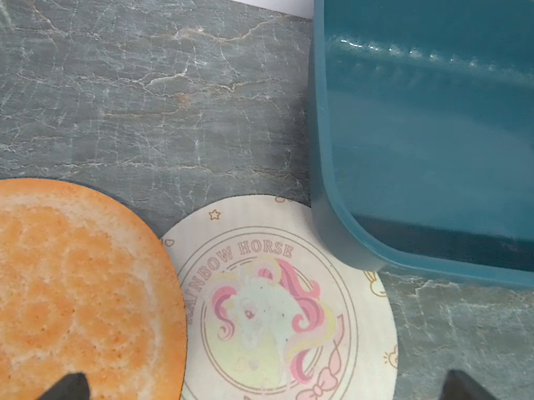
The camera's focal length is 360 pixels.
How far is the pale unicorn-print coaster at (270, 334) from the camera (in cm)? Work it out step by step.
Real size ≈ 13.8 cm
Edges: (187, 353), (398, 354)
Apparent size = √((398 − 187)² + (354 − 353)²) = 211 px
Distance = focal length × real size / apparent size = 360 × 13.8 / 211 = 23.5 cm
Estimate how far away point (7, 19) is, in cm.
33.0
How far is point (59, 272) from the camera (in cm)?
22.6
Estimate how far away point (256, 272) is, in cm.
25.0
